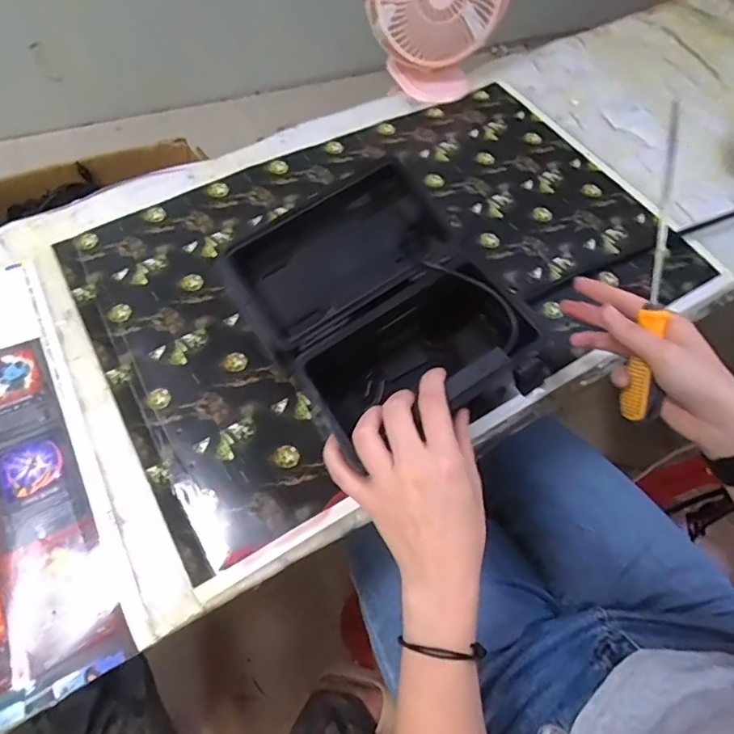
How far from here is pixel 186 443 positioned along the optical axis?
434 millimetres

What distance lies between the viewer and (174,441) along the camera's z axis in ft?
1.43

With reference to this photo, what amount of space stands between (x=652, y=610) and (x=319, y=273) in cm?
43.0

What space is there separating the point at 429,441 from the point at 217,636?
79.9 cm

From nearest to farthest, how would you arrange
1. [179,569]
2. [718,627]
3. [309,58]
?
[179,569]
[718,627]
[309,58]

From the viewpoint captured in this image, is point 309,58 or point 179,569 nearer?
point 179,569

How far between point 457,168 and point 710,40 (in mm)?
417

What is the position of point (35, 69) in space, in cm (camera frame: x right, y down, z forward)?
(-100.5, -90.3, 156.3)

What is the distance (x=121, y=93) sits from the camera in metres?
1.67

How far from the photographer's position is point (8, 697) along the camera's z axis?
0.35m

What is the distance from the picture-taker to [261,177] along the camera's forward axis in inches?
22.87

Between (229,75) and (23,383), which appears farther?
(229,75)

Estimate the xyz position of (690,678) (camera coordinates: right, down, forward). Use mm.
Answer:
(235, 227, 375)

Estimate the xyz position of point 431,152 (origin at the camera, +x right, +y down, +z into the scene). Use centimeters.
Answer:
(7.5, -25.1, 60.4)

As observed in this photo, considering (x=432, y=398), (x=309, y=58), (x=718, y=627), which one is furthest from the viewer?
(x=309, y=58)

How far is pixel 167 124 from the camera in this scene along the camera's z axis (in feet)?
5.81

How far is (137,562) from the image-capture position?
0.39 meters

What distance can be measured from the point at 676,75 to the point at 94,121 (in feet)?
5.62

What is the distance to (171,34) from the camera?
4.941 feet

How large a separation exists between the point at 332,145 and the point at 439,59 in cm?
17.5

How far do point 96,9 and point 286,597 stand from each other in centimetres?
166.2

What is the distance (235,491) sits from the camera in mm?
417

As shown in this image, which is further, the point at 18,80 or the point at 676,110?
the point at 18,80
